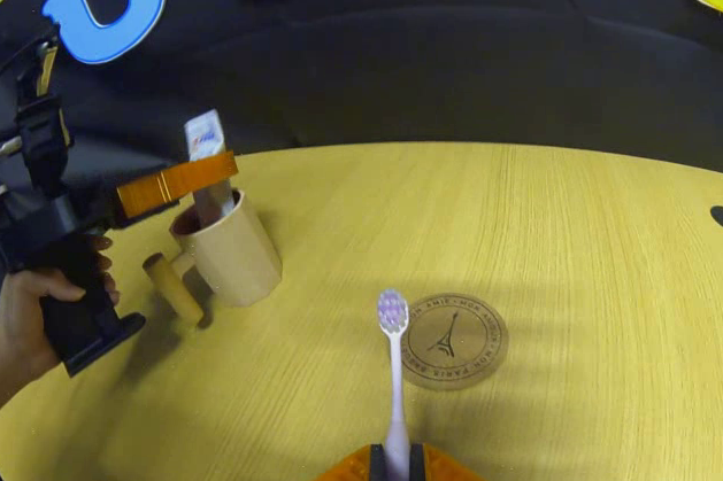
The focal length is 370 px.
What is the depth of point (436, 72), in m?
0.373
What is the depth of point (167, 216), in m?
0.524
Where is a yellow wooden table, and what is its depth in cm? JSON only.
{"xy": [622, 383], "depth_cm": 20.9}
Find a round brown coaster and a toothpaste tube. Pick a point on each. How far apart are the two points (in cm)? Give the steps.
Round brown coaster: at (455, 340), depth ≈ 26.7 cm
Toothpaste tube: at (205, 136), depth ≈ 27.2 cm
Gap across the image ≈ 28.8 cm
Depth gap = 27.2 - 26.7 = 0.5 cm
Total distance = √(gap across the image² + depth gap²) = √(28.8² + 0.5²) = 28.8 cm
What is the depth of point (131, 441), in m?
0.248
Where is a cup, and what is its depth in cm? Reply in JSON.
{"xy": [243, 257], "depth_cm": 31.0}
